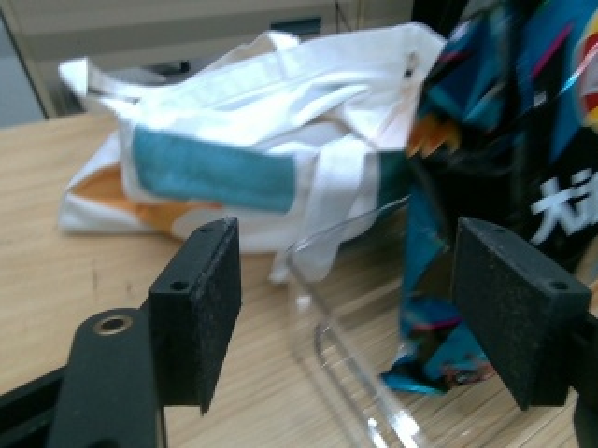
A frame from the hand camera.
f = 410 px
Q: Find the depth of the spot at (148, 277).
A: about 28.6 cm
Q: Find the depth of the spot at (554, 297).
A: about 6.7 cm
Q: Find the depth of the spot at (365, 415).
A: about 21.5 cm
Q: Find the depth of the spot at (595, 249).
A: about 16.1 cm
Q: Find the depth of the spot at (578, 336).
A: about 6.7 cm
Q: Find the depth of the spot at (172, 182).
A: about 22.0 cm
